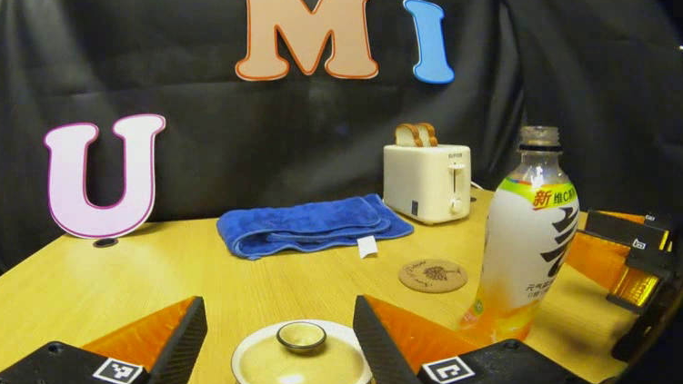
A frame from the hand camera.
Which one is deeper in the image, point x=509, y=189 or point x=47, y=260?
Point x=47, y=260
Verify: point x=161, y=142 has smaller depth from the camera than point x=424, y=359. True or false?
False
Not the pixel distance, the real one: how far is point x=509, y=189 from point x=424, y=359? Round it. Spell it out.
Twelve centimetres
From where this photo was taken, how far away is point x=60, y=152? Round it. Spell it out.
Forty-four centimetres
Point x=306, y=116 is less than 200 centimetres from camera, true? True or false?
True
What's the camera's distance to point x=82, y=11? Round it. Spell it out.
Thirty-seven centimetres
